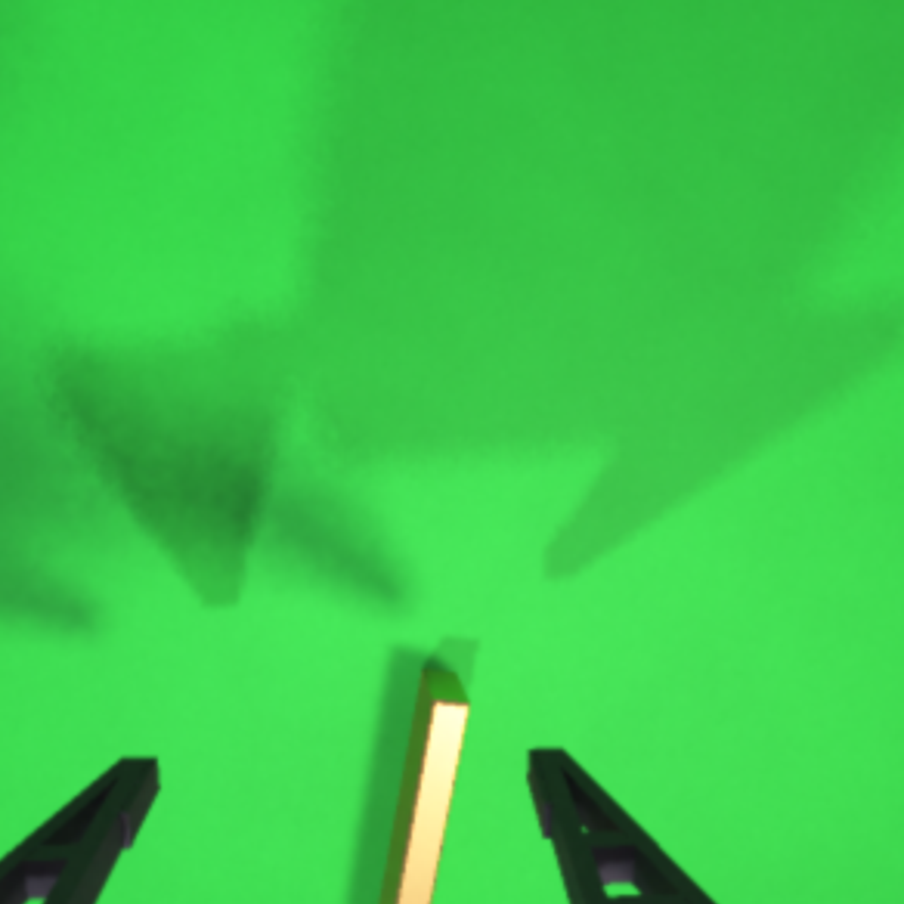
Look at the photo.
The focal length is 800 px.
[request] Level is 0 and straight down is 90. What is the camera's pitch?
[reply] 79°
